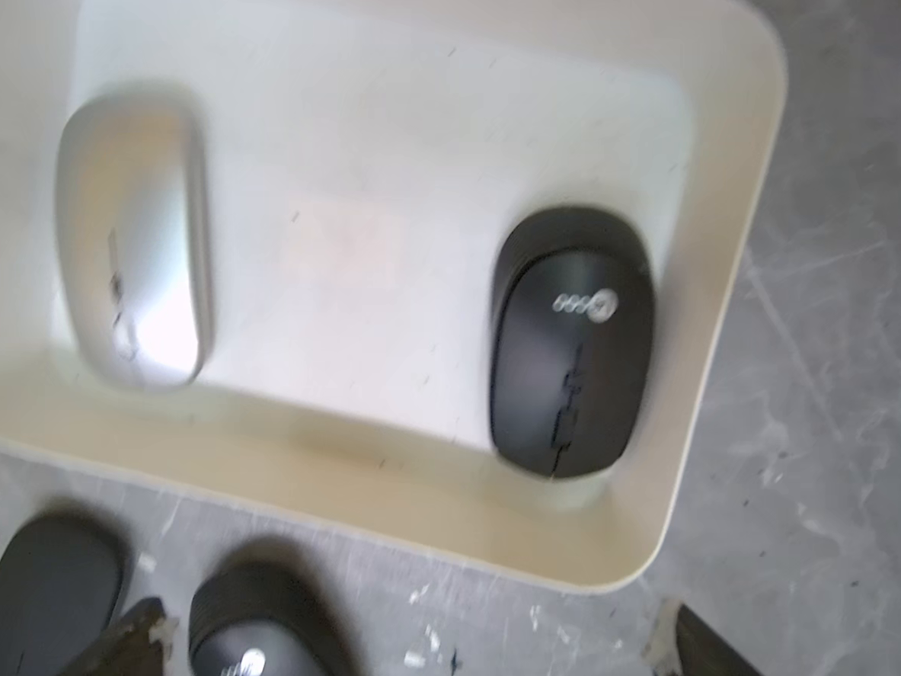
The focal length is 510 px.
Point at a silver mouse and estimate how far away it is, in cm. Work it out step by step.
Location: (129, 164)
Opposite edges: (58, 245), (203, 238)
Span in pixels = sqrt((203 - 58)^2 + (245 - 238)^2) = 145 px
Physical span ≈ 5.9 cm
Depth = focal length * physical span / span in pixels = 510 * 5.9 / 145 = 20.8 cm
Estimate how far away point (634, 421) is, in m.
0.188
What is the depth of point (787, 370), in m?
0.208
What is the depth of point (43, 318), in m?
0.235
